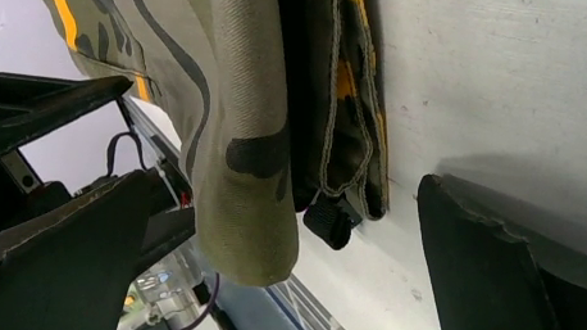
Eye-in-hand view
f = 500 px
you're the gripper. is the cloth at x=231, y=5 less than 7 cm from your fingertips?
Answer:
yes
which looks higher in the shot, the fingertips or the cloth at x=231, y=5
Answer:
the cloth at x=231, y=5
